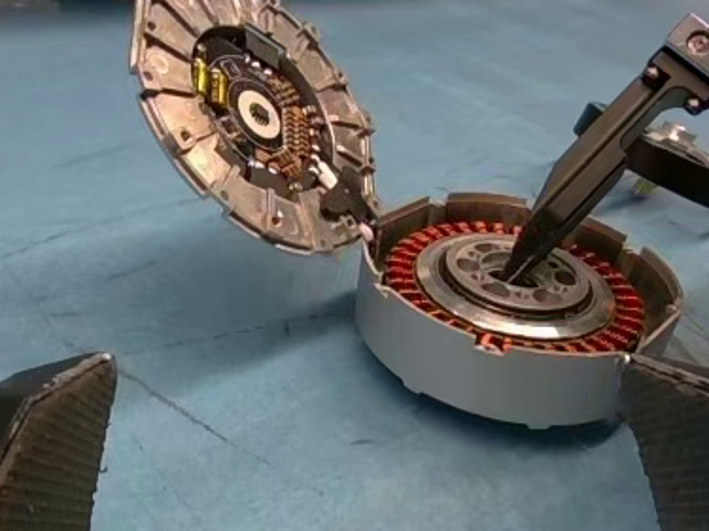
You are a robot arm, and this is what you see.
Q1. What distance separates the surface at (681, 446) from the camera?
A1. Approx. 89 millimetres

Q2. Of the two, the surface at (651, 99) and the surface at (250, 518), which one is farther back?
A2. The surface at (651, 99)

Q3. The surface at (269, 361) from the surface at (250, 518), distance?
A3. Approx. 59 millimetres

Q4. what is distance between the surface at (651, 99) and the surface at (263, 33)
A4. Approx. 115 millimetres

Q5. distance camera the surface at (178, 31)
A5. Approx. 209 millimetres

